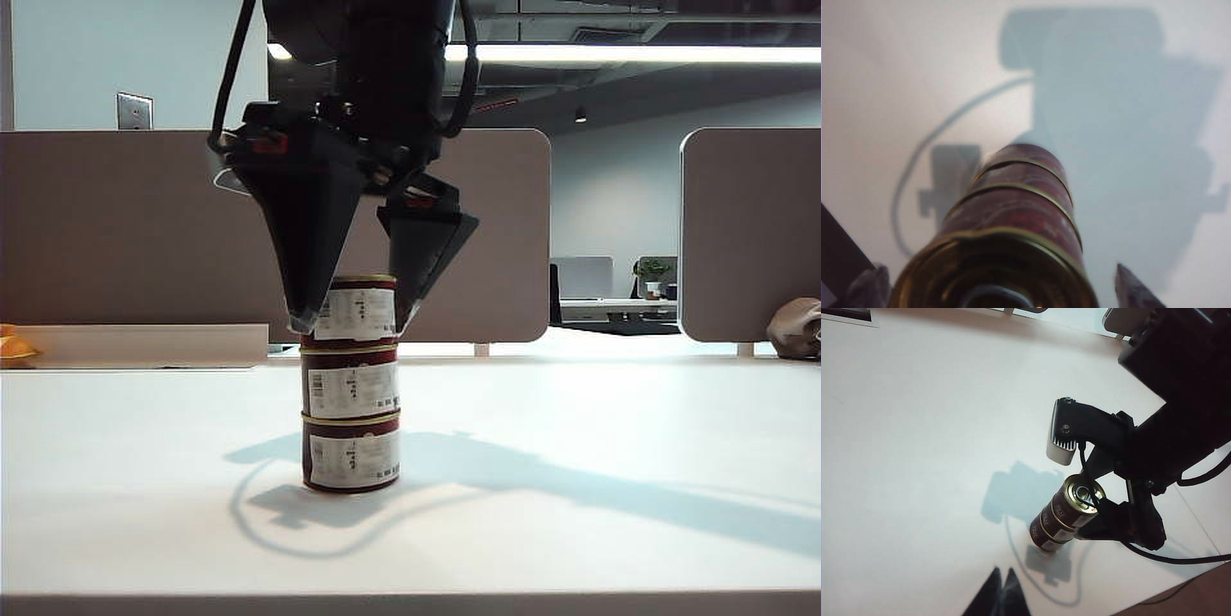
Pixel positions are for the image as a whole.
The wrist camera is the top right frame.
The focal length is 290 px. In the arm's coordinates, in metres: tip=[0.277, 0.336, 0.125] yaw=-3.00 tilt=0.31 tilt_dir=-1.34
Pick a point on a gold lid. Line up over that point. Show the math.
Gold lid: pixel (993, 276)
Going straight down, the gripper lands at: (1021, 180)
Error right in the image: about 0.001 m
Error up in the image: about 0.011 m, ignoring height (the point only appears below the landing spot because of the viewpoint)
Image right, in the arm's axes = (cos(yaw), sin(yaw)) = (cos(-3.00), sin(-3.00)) = (-0.990, -0.141)
Image up, in the arm's axes = (-sin(yaw), cos(yaw)) = (0.141, -0.990)
Move = error right * image right + error up * image up = 0.001 * (-0.990, -0.141) + 0.011 * (0.141, -0.990) = (0.001, -0.011) m
Goal = tip + move = (0.277, 0.336) + (0.001, -0.011) = (0.278, 0.325) m
Distance to move = sqrt(0.001^2 + (-0.011)^2) = 0.011 m
Lined up before moving (within 0.02 m)? 0.011 < 0.02, so yes
